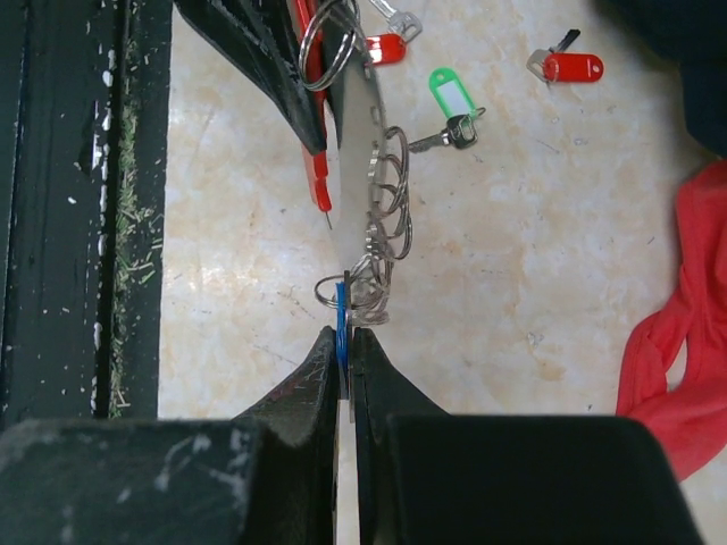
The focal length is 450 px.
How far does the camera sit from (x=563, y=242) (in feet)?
1.075

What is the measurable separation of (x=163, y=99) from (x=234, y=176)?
8.7 centimetres

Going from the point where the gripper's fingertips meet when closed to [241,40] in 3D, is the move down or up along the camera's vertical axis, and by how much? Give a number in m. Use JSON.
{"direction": "up", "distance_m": 0.106}

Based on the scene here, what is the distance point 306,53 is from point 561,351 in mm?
271

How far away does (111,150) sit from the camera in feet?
1.069

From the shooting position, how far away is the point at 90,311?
308 millimetres

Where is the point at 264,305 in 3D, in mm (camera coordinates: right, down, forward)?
(-70, 21, 314)

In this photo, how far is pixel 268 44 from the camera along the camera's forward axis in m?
0.144

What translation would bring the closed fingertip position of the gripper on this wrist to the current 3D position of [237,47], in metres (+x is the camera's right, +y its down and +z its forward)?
(-0.043, -0.105, 0.015)

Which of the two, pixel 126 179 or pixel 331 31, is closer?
pixel 331 31

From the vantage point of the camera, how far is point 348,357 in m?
0.115

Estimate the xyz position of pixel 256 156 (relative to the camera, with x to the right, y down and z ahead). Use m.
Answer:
(-0.078, -0.088, 0.326)

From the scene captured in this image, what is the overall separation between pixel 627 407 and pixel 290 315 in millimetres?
246

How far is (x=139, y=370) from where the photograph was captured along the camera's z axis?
1.043 ft

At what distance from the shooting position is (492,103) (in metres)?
0.337

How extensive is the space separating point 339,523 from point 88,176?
0.302 meters

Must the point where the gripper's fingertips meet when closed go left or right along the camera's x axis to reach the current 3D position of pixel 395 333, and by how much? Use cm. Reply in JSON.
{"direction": "right", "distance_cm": 2.7}

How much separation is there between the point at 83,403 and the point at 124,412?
0.028 meters

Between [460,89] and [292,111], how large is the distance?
0.709ft

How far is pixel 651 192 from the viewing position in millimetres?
335

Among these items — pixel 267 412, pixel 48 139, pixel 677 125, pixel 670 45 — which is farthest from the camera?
pixel 677 125

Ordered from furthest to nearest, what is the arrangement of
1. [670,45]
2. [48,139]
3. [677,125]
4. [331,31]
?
[677,125]
[48,139]
[670,45]
[331,31]

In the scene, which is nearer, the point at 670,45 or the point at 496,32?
the point at 670,45

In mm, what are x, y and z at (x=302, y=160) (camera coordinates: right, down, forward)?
(-44, -85, 327)

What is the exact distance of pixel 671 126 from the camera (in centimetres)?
34.1

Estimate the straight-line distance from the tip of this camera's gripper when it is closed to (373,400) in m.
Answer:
0.064

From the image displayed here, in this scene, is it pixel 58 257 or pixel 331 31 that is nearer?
pixel 331 31
